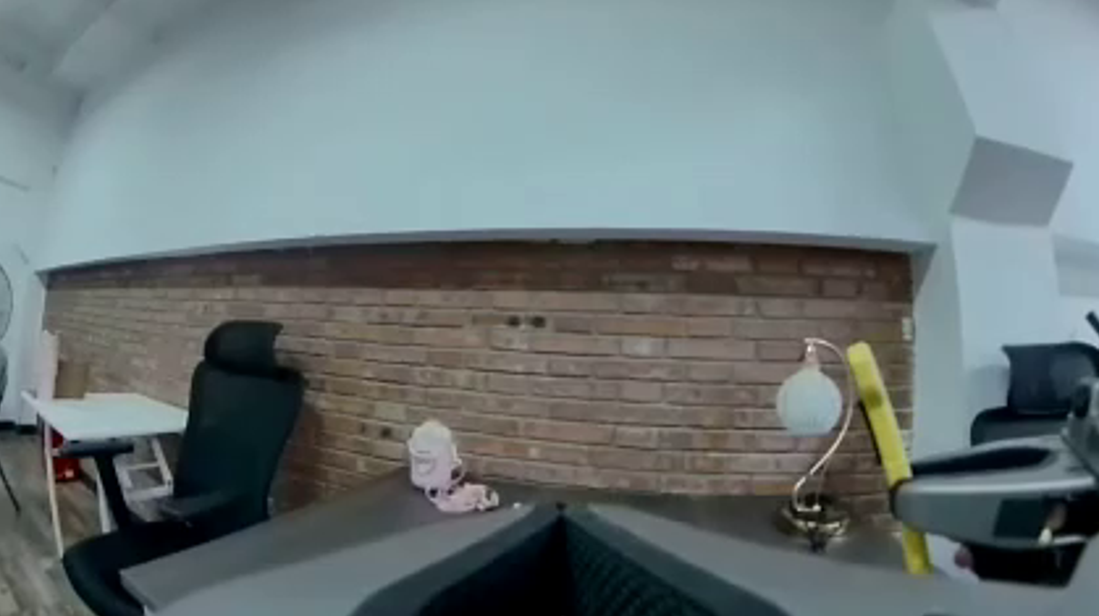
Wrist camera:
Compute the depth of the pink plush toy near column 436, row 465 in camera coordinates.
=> Its depth is about 89.0 centimetres.
